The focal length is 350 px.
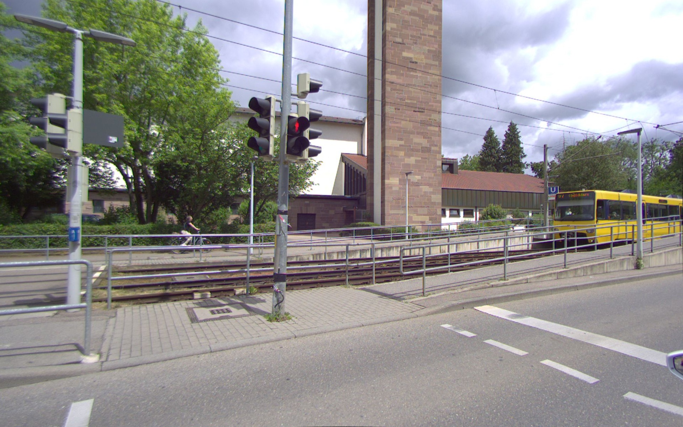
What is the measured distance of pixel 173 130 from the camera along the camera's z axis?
53.5 feet

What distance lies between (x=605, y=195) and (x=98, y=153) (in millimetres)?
26996

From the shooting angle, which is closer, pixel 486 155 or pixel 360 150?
pixel 360 150

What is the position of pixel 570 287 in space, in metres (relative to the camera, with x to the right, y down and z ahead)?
(4.87, 1.48, 7.53)

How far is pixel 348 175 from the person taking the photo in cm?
4224

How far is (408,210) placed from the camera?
27994 mm

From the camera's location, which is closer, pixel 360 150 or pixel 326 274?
pixel 326 274

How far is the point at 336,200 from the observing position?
3895 centimetres

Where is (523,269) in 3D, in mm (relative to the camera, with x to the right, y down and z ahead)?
(4270, 1235, 8361)

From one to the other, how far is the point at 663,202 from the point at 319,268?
28.6m

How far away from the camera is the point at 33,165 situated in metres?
14.0

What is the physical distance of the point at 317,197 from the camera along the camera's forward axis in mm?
38247

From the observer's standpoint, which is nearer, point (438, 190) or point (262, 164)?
point (262, 164)

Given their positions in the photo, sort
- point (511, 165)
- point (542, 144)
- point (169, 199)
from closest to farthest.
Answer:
point (169, 199) → point (542, 144) → point (511, 165)

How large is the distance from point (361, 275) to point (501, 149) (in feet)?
176

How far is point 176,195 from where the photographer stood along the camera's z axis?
17.1 meters

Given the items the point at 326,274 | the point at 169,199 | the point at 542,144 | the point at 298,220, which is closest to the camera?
the point at 326,274

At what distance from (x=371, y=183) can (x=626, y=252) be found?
70.2 ft

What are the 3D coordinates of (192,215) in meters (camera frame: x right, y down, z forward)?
(-7.63, -0.05, 17.63)

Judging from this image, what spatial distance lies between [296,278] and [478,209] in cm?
2874

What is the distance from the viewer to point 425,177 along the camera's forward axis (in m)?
28.5

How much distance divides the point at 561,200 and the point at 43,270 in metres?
25.5

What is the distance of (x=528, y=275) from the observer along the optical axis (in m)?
7.94
